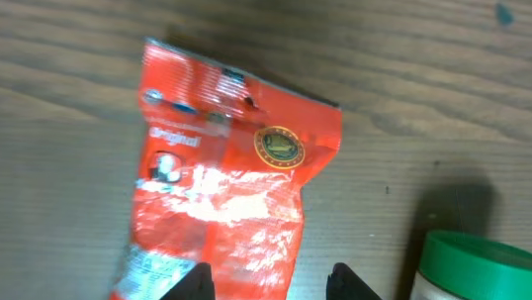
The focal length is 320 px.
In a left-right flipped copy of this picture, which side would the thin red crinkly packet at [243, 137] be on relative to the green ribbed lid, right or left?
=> right
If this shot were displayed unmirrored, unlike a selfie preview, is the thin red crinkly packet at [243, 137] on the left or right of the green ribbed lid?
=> left
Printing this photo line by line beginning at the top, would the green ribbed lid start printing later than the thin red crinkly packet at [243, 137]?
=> yes
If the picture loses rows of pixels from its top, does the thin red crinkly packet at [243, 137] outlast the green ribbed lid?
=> no
